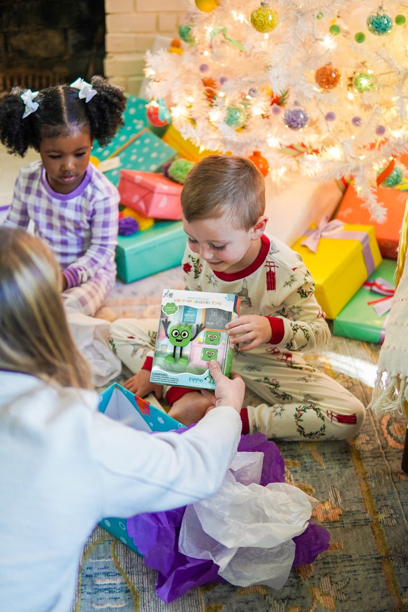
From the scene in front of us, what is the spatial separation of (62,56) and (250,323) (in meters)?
2.15

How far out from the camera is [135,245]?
6.24ft

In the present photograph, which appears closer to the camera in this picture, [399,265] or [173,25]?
[399,265]

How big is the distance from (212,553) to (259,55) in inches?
53.1

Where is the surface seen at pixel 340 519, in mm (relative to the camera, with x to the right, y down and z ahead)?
(274, 430, 1207)

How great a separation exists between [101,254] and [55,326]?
3.58 feet

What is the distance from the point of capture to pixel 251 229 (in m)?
1.26

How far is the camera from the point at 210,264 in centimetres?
131

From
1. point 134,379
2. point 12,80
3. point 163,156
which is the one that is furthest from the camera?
point 12,80

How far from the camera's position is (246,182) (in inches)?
48.8

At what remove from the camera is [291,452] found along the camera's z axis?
136 centimetres

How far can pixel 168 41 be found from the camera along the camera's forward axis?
7.84ft

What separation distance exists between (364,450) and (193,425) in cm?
45

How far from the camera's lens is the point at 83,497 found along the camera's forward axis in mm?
713

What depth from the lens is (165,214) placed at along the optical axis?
6.60 feet

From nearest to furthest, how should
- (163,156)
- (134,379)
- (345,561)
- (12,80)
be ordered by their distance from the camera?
(345,561), (134,379), (163,156), (12,80)

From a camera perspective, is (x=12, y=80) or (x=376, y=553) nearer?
(x=376, y=553)

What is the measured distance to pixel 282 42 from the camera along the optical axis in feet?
5.28

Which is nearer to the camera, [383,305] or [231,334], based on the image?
[231,334]

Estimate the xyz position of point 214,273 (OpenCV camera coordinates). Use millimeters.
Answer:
(24, -74, 1388)

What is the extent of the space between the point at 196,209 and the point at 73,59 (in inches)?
77.9

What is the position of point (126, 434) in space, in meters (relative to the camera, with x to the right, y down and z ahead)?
(-0.10, 0.16, 0.75)

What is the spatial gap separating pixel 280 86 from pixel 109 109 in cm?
48
